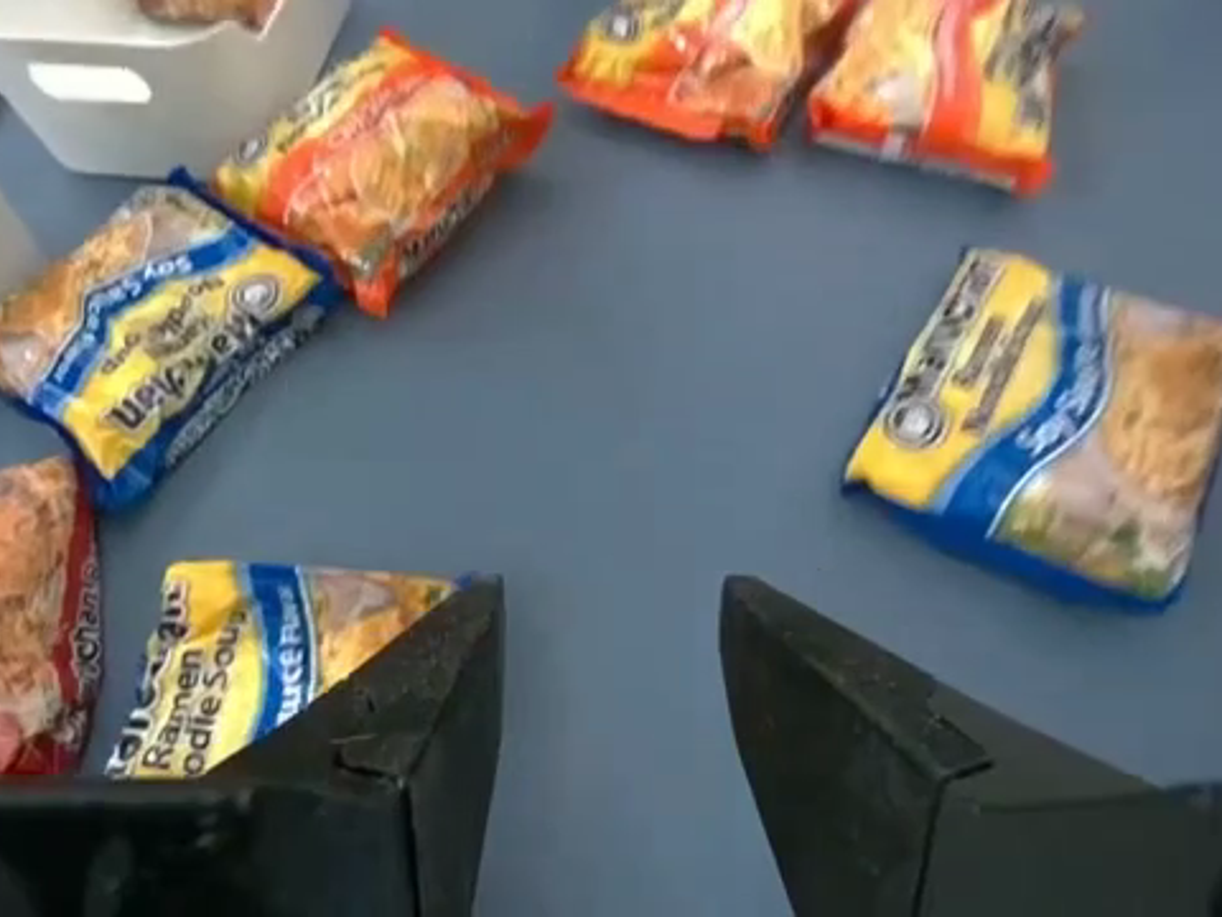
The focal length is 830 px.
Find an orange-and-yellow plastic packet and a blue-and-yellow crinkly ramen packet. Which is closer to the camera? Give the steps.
Orange-and-yellow plastic packet: pixel (930, 98), depth ~ 37.8 cm
Blue-and-yellow crinkly ramen packet: pixel (1037, 447), depth ~ 28.5 cm
Compare the depths: 28.5 < 37.8
Closer: blue-and-yellow crinkly ramen packet
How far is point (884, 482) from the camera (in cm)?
29.3
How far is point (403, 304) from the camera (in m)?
0.370
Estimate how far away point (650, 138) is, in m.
0.417
